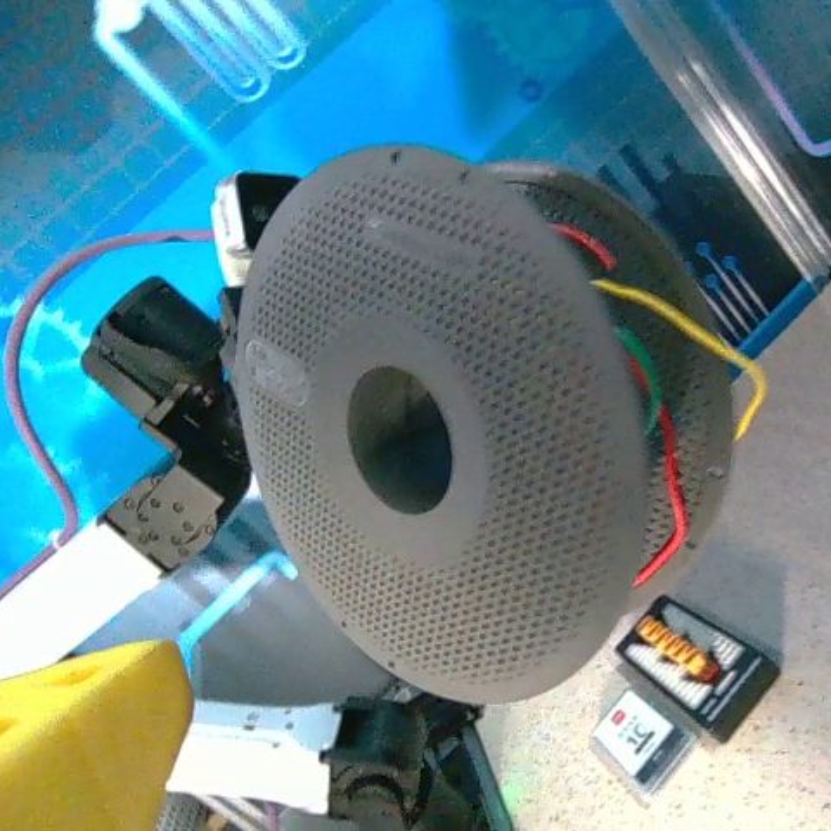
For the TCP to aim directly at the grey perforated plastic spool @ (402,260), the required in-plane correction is 3.7 cm left and 2.4 cm up.
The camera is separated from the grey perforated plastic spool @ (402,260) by 21.1 cm.
